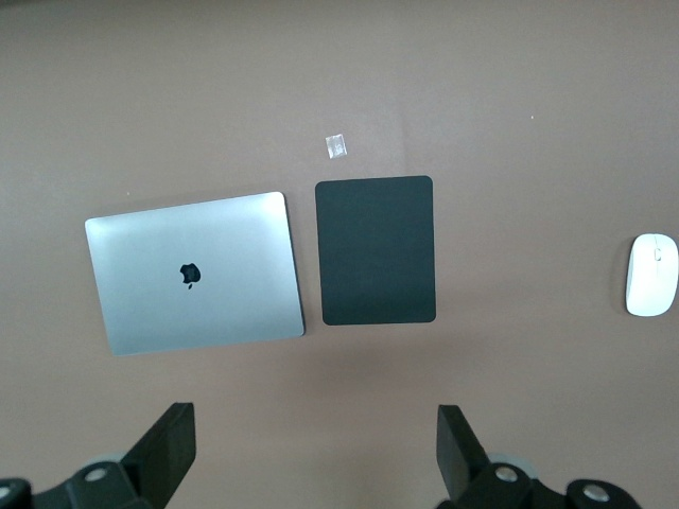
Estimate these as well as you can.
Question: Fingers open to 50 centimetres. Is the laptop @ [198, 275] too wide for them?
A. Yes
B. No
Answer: B

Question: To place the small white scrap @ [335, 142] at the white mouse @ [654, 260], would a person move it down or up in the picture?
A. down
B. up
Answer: A

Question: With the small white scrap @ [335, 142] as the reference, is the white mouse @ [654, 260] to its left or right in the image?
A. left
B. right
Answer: B

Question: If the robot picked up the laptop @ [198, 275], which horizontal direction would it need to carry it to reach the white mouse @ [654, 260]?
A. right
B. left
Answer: A

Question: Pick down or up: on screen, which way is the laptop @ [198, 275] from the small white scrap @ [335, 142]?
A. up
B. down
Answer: B

